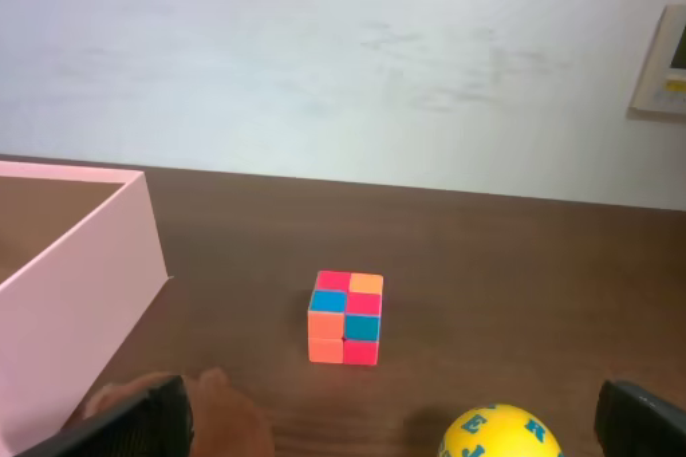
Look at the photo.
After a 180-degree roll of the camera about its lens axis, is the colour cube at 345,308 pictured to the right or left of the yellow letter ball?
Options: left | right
right

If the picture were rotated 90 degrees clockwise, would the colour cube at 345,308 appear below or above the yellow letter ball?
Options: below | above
above

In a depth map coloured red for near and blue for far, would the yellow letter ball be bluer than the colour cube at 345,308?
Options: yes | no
no

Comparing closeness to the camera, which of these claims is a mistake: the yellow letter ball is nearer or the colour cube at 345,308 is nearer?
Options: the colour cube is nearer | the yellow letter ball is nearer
the colour cube is nearer

